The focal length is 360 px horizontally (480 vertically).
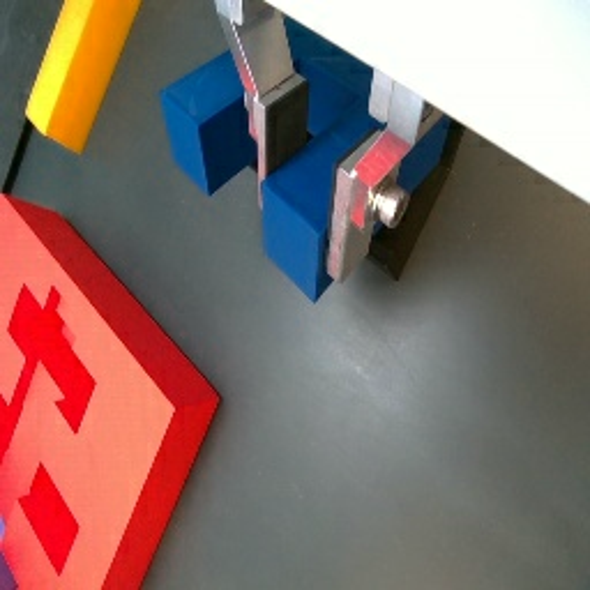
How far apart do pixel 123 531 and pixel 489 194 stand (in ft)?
0.895

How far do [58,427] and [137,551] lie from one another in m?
0.088

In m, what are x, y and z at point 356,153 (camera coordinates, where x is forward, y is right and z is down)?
(0.119, 0.022, -0.036)

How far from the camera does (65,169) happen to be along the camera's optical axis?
358 mm

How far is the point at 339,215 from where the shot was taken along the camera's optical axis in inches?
4.86

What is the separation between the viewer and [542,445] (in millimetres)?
189

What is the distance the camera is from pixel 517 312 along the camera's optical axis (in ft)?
0.648

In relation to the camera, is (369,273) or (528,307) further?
(369,273)

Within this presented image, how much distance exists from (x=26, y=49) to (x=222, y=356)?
32.2 centimetres

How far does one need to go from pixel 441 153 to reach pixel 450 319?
0.238 ft

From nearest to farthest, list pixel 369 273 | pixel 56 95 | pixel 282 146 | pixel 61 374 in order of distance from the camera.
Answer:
pixel 282 146 < pixel 369 273 < pixel 61 374 < pixel 56 95

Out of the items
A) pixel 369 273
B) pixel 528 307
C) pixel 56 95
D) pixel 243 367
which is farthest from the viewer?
pixel 56 95

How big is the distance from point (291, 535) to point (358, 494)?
0.052m

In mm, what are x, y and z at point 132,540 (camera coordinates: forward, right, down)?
(243, -106, 124)

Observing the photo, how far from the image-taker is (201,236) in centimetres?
28.6

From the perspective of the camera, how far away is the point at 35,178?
0.377 meters

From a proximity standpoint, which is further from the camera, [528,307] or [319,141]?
[528,307]

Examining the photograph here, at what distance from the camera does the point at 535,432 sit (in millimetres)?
190

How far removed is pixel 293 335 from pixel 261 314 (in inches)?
1.08

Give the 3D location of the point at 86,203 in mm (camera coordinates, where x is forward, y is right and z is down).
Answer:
(342, -193, -67)

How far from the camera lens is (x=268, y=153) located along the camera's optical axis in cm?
14.4

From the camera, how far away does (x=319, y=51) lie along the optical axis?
198 millimetres
